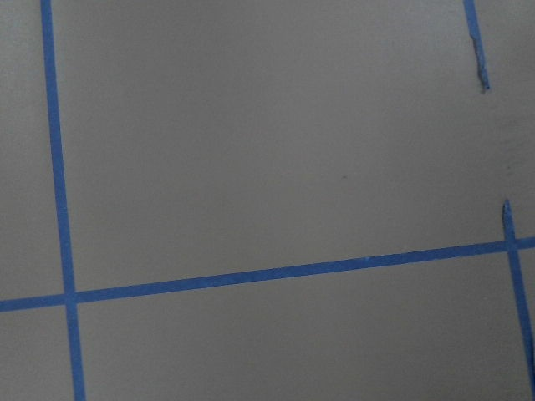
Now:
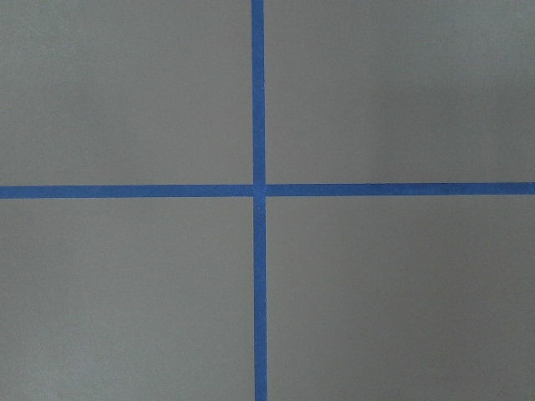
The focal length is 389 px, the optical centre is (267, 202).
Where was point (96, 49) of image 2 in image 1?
out of view
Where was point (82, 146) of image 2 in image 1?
out of view
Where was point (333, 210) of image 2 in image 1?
[138, 309]
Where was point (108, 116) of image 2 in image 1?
out of view
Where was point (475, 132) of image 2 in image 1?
[258, 225]
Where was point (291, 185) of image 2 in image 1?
[98, 291]
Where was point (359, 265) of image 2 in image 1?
[168, 357]
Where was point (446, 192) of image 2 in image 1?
[239, 281]
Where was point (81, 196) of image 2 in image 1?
out of view
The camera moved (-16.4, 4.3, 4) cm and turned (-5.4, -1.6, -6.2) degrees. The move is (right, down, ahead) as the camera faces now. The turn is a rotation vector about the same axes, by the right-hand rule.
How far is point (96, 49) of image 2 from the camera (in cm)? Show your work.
Same point in image 1: out of view, so can't triangulate
Estimated depth: about 30.8 cm
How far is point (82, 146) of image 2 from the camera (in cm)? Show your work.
Same point in image 1: out of view, so can't triangulate
Estimated depth: about 31.1 cm
